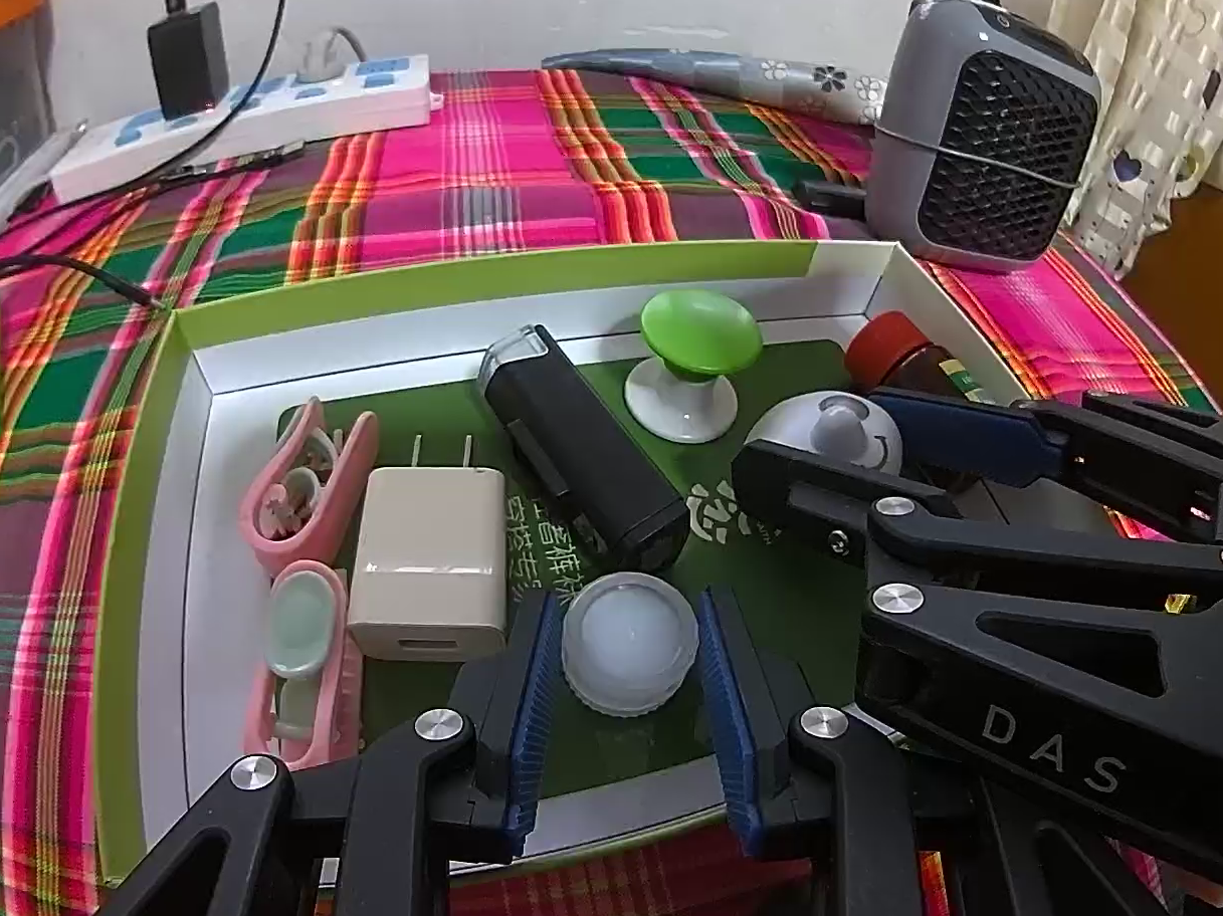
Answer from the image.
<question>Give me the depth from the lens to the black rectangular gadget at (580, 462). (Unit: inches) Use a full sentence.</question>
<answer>Relative to the camera, the black rectangular gadget at (580, 462) sits at a depth of 5.3 inches.</answer>
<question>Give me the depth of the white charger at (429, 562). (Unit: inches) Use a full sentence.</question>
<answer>Relative to the camera, the white charger at (429, 562) sits at a depth of 4.7 inches.</answer>
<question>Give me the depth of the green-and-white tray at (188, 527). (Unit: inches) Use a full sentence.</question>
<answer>Relative to the camera, the green-and-white tray at (188, 527) sits at a depth of 5.2 inches.</answer>
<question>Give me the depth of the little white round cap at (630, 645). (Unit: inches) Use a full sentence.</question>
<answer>Relative to the camera, the little white round cap at (630, 645) sits at a depth of 4.5 inches.</answer>
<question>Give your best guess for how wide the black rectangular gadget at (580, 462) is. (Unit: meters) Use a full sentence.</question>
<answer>Measured across, the black rectangular gadget at (580, 462) comes to 0.023 meters.</answer>
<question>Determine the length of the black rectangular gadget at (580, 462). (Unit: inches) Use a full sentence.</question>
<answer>Judging from the image, the black rectangular gadget at (580, 462) is about 2.7 inches long.</answer>
